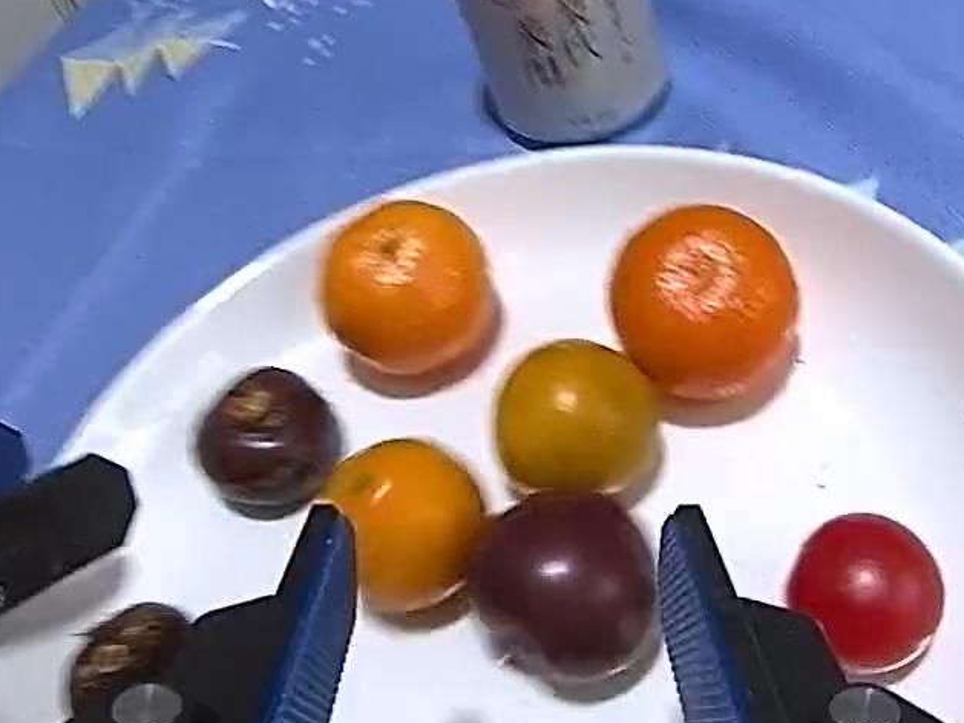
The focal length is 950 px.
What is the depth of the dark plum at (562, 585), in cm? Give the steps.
Actual size ≈ 3.7 cm
Edge pixels: (562, 493), (562, 682)
Apparent size = 682 − 493 = 189 px
Depth = focal length × actual size ÷ apparent size = 950 × 3.7 ÷ 189 = 18.6 cm
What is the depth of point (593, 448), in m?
0.20
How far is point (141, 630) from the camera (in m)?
0.20
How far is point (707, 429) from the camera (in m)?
0.23
